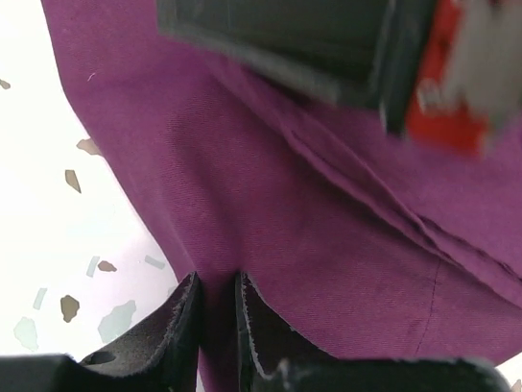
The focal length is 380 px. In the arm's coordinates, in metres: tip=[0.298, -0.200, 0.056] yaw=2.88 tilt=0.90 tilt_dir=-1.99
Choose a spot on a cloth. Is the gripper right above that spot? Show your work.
Cloth: pixel (391, 247)
Going straight down, the gripper lands at: (219, 277)
Offset right in the picture ≈ 0.084 m
Offset up in the picture ≈ 0.011 m
Picture right, in the arm's axes = (cos(yaw), sin(yaw)) = (cos(2.88), sin(2.88)) = (-0.966, 0.259)
Picture up, in the arm's axes = (-sin(yaw), cos(yaw)) = (-0.259, -0.966)
Move = offset right · picture right + offset up · picture up = 0.084 · (-0.966, 0.259) + 0.011 · (-0.259, -0.966) = (-0.084, 0.011) m
New position = tip + move = (0.298, -0.200) + (-0.084, 0.011) = (0.214, -0.189) m
Distance to move = √((-0.084)² + 0.011²) = 0.085 m
Lined up (within 0.02 m)? 0.085 ≥ 0.02, so no
